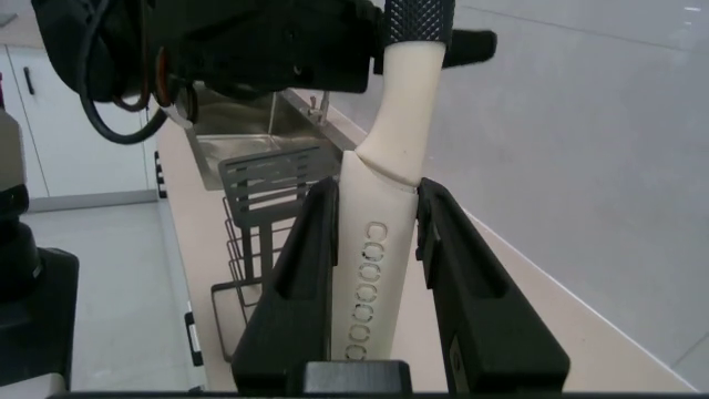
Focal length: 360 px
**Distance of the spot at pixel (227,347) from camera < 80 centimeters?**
Yes.

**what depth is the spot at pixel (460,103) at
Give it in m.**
0.789 meters.

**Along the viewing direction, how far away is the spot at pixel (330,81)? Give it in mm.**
188 millimeters.

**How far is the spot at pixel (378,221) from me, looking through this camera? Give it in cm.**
11.3 centimeters.

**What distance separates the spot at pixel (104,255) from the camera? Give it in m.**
1.446 meters.

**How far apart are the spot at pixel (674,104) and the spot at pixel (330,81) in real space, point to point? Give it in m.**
0.523 meters.

